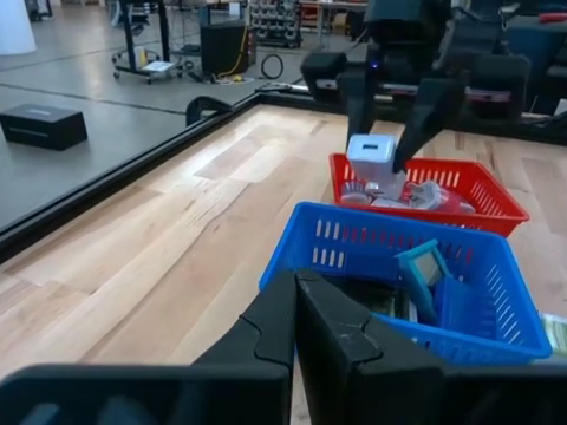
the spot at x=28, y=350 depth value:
240 mm
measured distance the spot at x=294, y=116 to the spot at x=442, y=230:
456 mm
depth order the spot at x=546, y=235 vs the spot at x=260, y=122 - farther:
the spot at x=260, y=122
